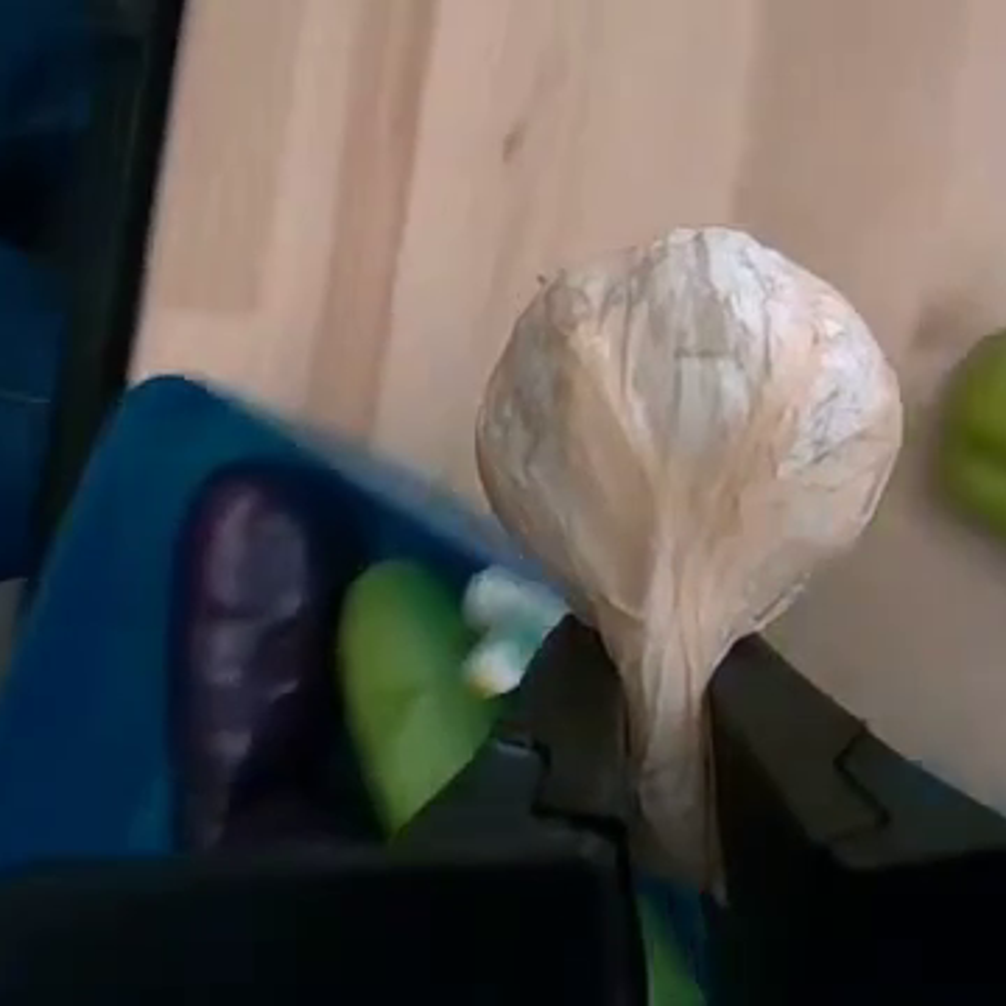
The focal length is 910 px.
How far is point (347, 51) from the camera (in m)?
0.28
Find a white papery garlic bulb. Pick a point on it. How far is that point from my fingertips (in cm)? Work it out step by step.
Where the fingertips would meet: pixel (651, 661), depth ≈ 10.9 cm
White papery garlic bulb: pixel (688, 420), depth ≈ 9.6 cm
Forward = object depth - fingertip depth = 9.6 - 10.9 = -1.3 cm
Right of the fingertips ≈ 0.3 cm
Down from the fingertips ≈ -2.7 cm
Straight-line distance = sqrt(forward^2 + right^2 + down^2) = sqrt((-1.3)^2 + 0.3^2 + (-2.7)^2) = 3.0 cm
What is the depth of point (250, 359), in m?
0.29
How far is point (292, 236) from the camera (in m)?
0.28
